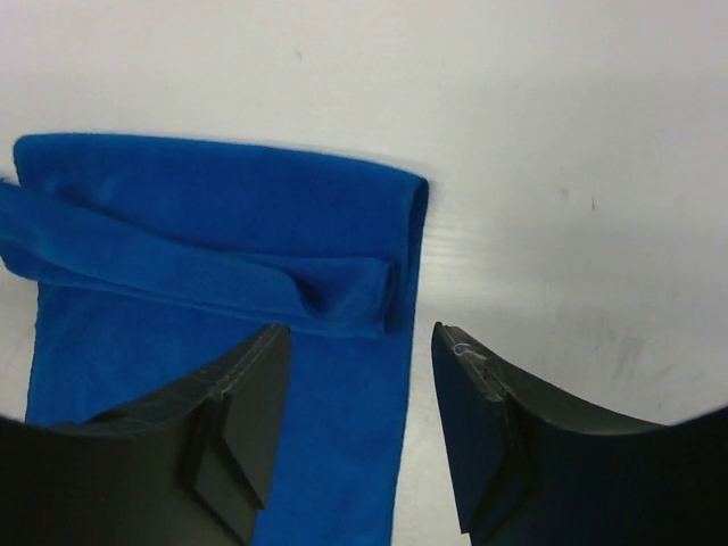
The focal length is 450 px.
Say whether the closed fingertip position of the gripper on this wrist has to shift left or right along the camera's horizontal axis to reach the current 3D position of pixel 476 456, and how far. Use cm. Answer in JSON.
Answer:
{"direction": "right", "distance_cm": 2.9}

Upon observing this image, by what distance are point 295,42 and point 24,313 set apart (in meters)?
0.288

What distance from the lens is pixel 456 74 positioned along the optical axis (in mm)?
260

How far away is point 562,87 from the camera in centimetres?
24.5

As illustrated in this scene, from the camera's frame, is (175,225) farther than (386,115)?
Yes

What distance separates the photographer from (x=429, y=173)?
0.264m

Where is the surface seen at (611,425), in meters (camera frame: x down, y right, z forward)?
(0.022, 0.036, 0.063)

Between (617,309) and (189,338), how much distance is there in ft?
0.863

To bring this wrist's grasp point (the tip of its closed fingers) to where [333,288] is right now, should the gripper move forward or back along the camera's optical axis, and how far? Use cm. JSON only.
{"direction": "forward", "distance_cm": 11.6}

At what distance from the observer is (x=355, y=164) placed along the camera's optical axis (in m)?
0.267

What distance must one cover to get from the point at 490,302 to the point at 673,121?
0.134 m

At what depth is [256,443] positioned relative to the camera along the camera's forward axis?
0.113 metres

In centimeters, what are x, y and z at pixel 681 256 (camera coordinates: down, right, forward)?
(-0.8, 16.7, 23.1)

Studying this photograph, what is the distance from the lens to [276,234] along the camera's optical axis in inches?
11.09

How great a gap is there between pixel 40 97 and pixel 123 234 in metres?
0.142

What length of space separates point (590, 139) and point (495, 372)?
0.197 m

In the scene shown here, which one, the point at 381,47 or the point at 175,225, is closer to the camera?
the point at 381,47

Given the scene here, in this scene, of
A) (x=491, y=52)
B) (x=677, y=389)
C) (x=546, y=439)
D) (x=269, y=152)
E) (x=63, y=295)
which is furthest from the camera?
(x=63, y=295)

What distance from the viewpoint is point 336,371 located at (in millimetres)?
277

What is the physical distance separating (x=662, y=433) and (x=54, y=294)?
0.391m

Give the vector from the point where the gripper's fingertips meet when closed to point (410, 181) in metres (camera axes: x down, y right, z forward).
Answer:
(-0.070, 0.030, 0.104)

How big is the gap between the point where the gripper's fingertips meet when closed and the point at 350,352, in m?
0.129

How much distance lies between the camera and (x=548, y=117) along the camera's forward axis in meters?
0.247

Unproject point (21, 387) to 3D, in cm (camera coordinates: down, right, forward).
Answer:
(9.0, -26.5, 34.4)

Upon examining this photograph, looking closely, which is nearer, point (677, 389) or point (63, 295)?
point (677, 389)

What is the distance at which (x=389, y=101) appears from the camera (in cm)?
27.0

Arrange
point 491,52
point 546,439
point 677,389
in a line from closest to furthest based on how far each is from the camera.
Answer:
point 546,439, point 677,389, point 491,52
